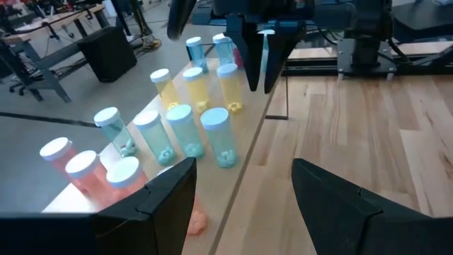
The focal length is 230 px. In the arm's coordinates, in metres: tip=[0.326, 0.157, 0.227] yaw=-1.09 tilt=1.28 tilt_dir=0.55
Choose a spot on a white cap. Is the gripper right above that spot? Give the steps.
White cap: pixel (57, 147)
Spot straight below the gripper: below the picture
Error right in the picture ≈ -0.187 m
Error up in the picture ≈ 0.090 m
Picture right, in the arm's axes = (cos(yaw), sin(yaw)) = (cos(-1.09), sin(-1.09)) = (0.462, -0.887)
Picture up, in the arm's axes = (-sin(yaw), cos(yaw)) = (0.887, 0.462)
Move = error right × picture right + error up × picture up = -0.187 × (0.462, -0.887) + 0.090 × (0.887, 0.462) = (-0.007, 0.207) m
New position = tip + move = (0.326, 0.157) + (-0.007, 0.207) = (0.319, 0.364) m
Length of the move = √((-0.007)² + 0.207²) = 0.207 m
Lined up (within 0.02 m)? 0.207 ≥ 0.02, so no
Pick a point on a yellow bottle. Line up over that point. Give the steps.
Yellow bottle: pixel (192, 74)
Spot straight below the gripper: below the picture
Error right in the picture ≈ -0.062 m
Error up in the picture ≈ 0.195 m
Picture right, in the arm's axes = (cos(yaw), sin(yaw)) = (cos(-1.09), sin(-1.09)) = (0.462, -0.887)
Picture up, in the arm's axes = (-sin(yaw), cos(yaw)) = (0.887, 0.462)
Move = error right × picture right + error up × picture up = -0.062 × (0.462, -0.887) + 0.195 × (0.887, 0.462) = (0.144, 0.145) m
New position = tip + move = (0.326, 0.157) + (0.144, 0.145) = (0.470, 0.302) m
Length of the move = √(0.144² + 0.145²) = 0.204 m
Lined up before moving (within 0.02 m)? 0.204 ≥ 0.02, so no
